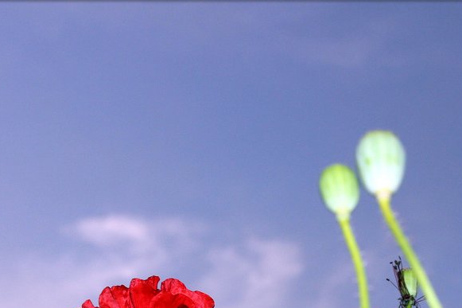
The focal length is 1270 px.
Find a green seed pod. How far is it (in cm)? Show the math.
Pixel: (381, 161)
Opposite edges: (378, 130), (383, 192)
Apparent span = sqrt((383 - 378)**2 + (192 - 130)**2) = 62 px
Real span ~ 1.7 cm
Distance from the camera = focal length * real span / apparent span = 1270 * 1.7 / 62 = 34.8 cm
